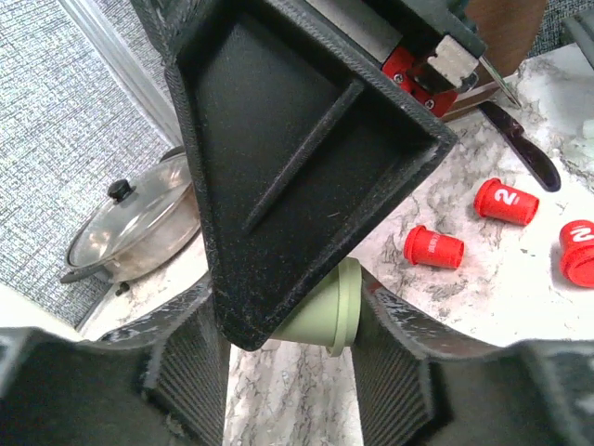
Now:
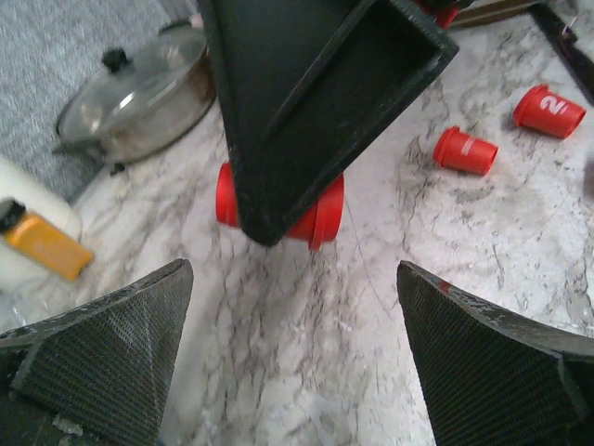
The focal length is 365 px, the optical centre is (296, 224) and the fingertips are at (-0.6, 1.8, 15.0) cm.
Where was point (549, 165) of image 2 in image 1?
[516, 254]
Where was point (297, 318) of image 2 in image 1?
[286, 440]
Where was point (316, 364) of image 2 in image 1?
out of view
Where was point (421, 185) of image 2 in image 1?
[399, 284]
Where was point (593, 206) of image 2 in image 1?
[563, 293]
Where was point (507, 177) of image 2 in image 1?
[478, 269]
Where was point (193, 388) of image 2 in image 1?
out of view
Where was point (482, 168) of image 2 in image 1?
[451, 263]
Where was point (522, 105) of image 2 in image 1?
[479, 198]
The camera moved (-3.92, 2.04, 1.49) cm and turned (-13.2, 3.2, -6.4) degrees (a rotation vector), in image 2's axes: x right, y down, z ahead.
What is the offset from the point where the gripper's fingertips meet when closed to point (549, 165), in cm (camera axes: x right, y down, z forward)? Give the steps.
Match in image 1: (516, 254)
Lens distortion: small
With the camera's turn undone = (516, 254) rotated by (13.2, -3.2, 6.4) degrees = (489, 193)
Disparity in x = 489 - 549 = -60 px
Pixels from centre = 489 - 296 = 193 px
Depth = (focal length * move right - pixels from centre * move ahead) / disparity = (365 * (-3.92) - 193 * 1.49) / (-60) = (-1430.8 - 287.57) / (-60) = -1718.37 / (-60) = 28.6 cm
Right of the camera: about 20.1 cm
Down from the camera: about -4.7 cm
Offset = (right, down, depth) - fingertips = (20.1, -4.7, 28.6) - (-0.6, 1.8, 15.0) = (20.7, -6.5, 13.6) cm
If I closed now, would that point be between the fingertips? no
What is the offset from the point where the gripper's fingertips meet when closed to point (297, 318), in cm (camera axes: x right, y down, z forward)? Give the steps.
Match in image 1: (286, 440)
Lens distortion: small
With the camera's turn undone = (286, 440) rotated by (13.2, -3.2, 6.4) degrees = (250, 336)
Disparity in x = 250 - 297 = -47 px
Pixels from centre = 250 - 296 = -46 px
Depth = (focal length * move right - pixels from centre * move ahead) / disparity = (365 * (-3.92) - (-46) * 1.49) / (-47) = (-1430.8 - (-68.54)) / (-47) = -1362.26 / (-47) = 29.0 cm
Right of the camera = (x - centre x) * depth / focal length = (297 - 296) * 29.0 / 365 = 0.1 cm
Down from the camera = (y - centre y) * depth / focal length = (318 - 224) * 29.0 / 365 = 7.5 cm
Offset = (right, down, depth) - fingertips = (0.1, 7.5, 29.0) - (-0.6, 1.8, 15.0) = (0.7, 5.7, 14.0) cm
If I closed now, would that point be between the fingertips? no
